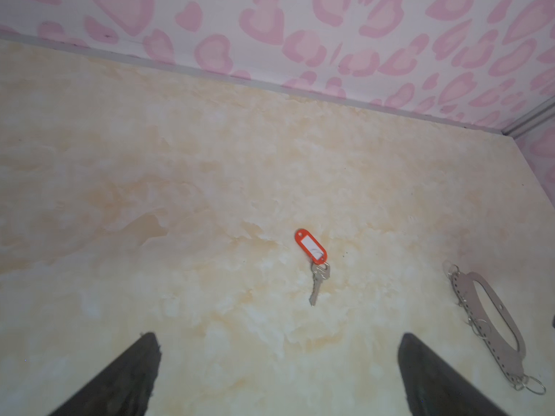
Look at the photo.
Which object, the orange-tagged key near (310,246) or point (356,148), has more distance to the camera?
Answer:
Point (356,148), by depth.
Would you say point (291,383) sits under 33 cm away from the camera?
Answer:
yes
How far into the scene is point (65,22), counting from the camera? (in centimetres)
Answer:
Maybe 30.4 cm.
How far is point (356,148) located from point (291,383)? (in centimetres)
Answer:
They're about 33.2 cm apart.
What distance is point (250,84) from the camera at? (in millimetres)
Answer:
Approximately 396 mm.
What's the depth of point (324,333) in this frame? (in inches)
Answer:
Its depth is about 10.7 in.
